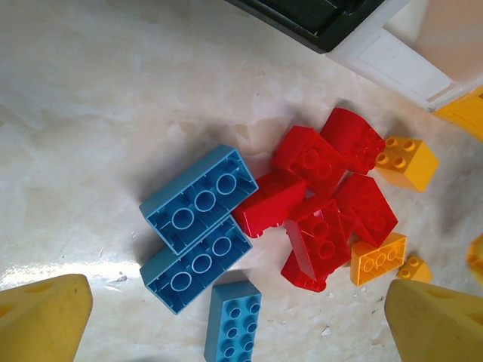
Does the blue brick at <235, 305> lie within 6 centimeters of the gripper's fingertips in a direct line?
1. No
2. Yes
1.
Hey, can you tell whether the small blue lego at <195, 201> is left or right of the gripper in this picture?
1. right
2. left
2.
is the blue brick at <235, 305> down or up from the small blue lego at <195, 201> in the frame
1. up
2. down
2.
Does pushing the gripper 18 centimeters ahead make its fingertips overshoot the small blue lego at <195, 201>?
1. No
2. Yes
2.
